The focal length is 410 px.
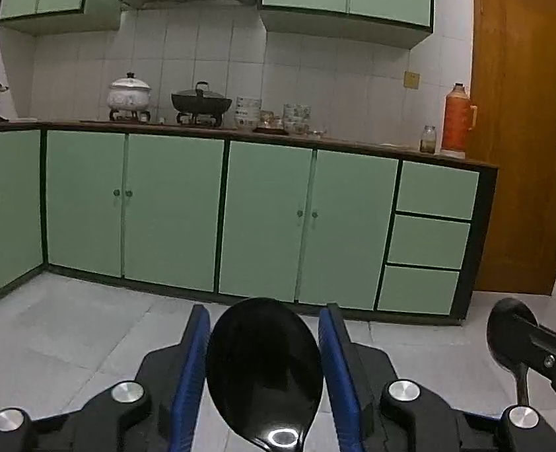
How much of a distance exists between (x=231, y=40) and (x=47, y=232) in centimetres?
144.1

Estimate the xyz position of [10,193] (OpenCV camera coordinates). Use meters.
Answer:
(-1.200, -0.137, 1.534)

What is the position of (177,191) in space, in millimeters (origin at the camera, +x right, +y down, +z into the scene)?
(-443, -151, 1745)

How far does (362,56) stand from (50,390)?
2.119 m

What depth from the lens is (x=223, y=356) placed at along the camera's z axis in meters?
0.113

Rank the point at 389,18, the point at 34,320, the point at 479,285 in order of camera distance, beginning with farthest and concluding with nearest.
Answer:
1. the point at 479,285
2. the point at 389,18
3. the point at 34,320

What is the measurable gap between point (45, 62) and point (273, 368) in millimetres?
2774

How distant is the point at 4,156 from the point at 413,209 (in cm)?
180.4

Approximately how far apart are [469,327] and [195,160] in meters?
1.534

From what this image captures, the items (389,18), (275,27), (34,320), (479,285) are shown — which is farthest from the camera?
(479,285)

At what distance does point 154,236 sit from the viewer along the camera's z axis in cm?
180.7

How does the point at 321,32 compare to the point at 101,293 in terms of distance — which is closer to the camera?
the point at 101,293

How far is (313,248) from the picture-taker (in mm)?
1760

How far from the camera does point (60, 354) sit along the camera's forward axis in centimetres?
125.1

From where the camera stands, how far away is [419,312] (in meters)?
1.797

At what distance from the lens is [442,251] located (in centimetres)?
171.7

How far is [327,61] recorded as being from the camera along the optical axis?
6.806 ft

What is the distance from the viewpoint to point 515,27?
1.920 metres

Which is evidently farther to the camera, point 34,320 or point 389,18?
point 389,18

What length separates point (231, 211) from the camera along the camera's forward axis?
174.8 centimetres

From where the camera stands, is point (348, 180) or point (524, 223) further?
point (524, 223)

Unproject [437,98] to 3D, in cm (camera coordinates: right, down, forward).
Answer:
(90.3, -71.0, 207.7)

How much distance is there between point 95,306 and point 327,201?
1.123 metres
